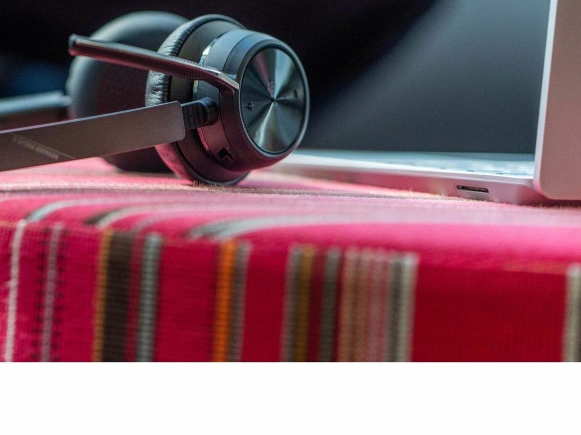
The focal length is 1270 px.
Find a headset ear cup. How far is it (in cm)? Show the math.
Pixel: (180, 92)
Opposite edges: (187, 21), (191, 180)
Apparent size = √((191 - 187)² + (180 - 21)²) = 159 px
True size ≈ 5.9 cm
Depth = focal length · true size / apparent size = 1270 · 5.9 / 159 = 47.1 cm
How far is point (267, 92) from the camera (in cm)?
46.9
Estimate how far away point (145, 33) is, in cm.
53.3
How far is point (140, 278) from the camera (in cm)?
38.3
